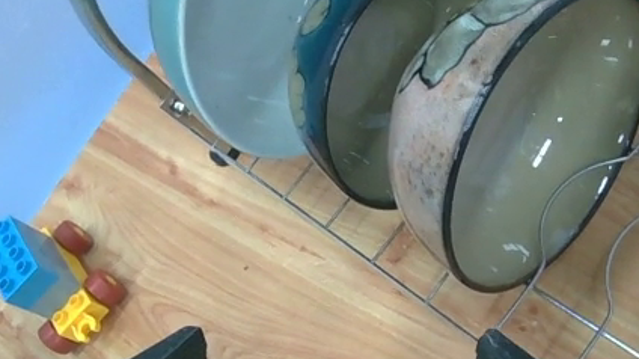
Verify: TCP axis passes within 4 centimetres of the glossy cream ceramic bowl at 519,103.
No.

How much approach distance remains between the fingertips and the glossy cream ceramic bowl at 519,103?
Around 15.7 centimetres to go.

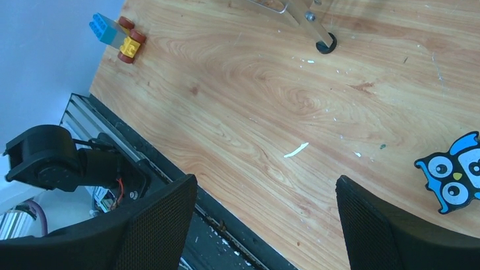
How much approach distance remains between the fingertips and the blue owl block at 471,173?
Around 4.3 centimetres to go.

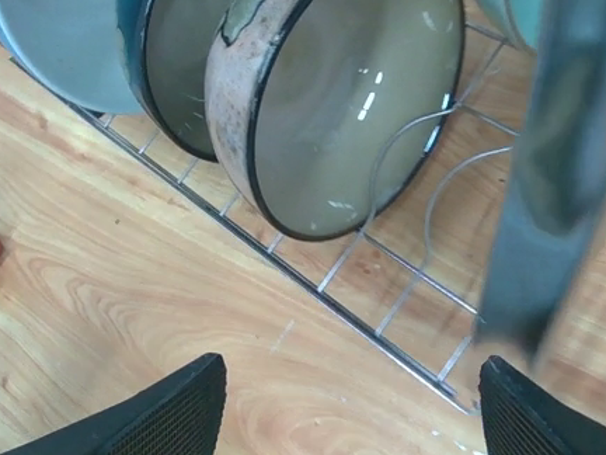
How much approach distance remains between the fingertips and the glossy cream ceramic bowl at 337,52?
Around 17.9 centimetres to go.

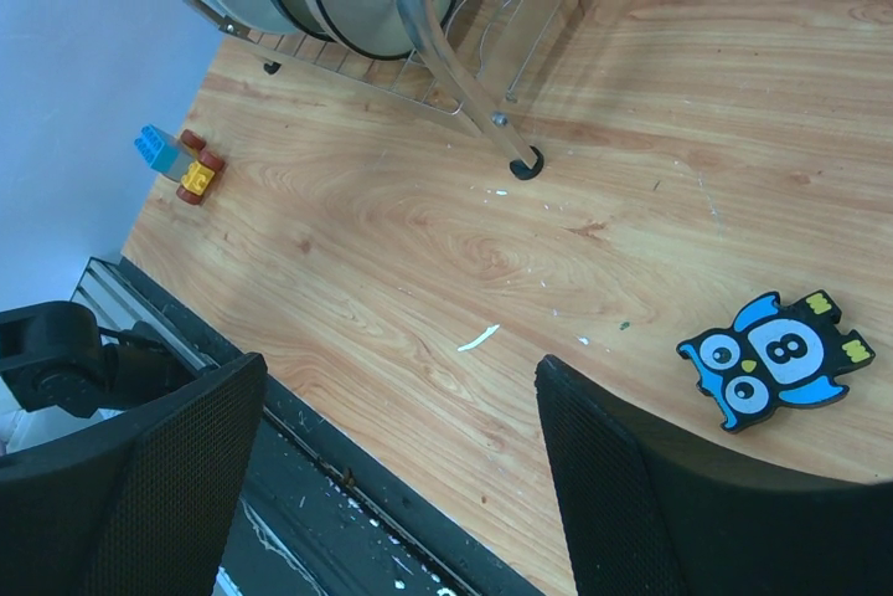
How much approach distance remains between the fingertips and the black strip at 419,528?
Around 2.8 centimetres to go.

